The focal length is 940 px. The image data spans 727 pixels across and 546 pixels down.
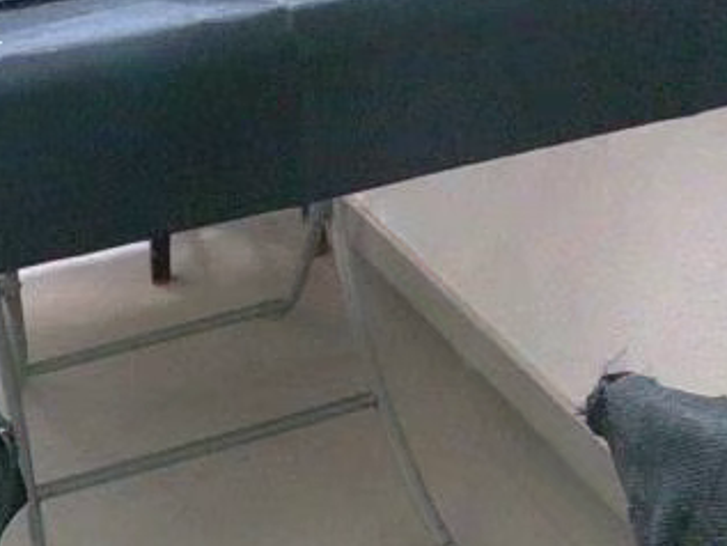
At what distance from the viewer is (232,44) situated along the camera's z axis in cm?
31.0

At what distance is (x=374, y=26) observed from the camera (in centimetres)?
33.0

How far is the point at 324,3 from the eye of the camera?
12.57 inches

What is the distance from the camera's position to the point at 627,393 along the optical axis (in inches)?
3.91

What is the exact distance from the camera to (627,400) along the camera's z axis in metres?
0.098

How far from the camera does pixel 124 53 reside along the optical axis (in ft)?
0.968

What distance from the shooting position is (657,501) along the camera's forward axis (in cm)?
9.2

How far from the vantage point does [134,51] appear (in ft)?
0.971
